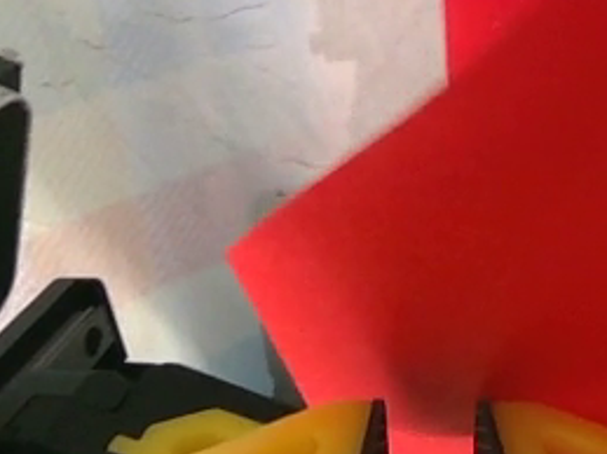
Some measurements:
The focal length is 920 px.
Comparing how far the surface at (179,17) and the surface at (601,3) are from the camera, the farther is the surface at (179,17).
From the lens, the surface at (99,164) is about 23.6 centimeters away.
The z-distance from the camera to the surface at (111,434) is 15.8 centimeters.
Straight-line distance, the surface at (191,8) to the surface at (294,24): 3.3 centimeters.
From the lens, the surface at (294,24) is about 13.6 centimeters away.
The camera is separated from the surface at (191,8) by 16.1 centimeters.
